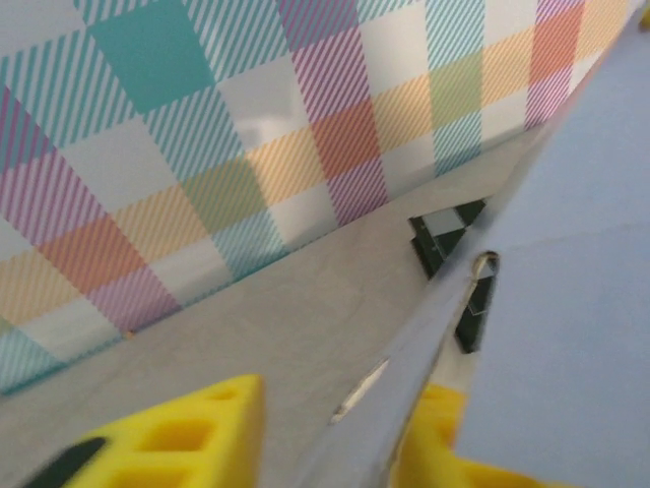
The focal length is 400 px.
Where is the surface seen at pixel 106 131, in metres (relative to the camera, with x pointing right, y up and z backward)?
(-0.221, 0.118, -0.411)

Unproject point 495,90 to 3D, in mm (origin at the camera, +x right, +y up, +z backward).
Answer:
(260, 228, -586)

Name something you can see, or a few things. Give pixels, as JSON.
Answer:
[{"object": "paper box", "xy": [569, 304]}]

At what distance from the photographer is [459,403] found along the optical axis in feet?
0.241

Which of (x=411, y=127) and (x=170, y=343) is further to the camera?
(x=411, y=127)

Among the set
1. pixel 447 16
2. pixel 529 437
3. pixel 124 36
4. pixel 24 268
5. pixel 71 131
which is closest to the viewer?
pixel 529 437

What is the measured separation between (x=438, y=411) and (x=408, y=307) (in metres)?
0.411

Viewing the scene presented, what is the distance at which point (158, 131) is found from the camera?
432 mm

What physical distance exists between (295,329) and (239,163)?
0.215 m

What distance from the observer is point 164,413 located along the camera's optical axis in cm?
7.1

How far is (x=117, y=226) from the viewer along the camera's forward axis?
18.60 inches

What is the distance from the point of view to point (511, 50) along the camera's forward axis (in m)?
0.558

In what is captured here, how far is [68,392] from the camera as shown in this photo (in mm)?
501

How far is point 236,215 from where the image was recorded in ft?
1.736

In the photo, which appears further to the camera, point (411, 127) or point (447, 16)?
point (411, 127)

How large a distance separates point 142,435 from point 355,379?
384 millimetres

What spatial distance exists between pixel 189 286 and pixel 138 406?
0.166 m

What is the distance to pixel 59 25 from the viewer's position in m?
0.348
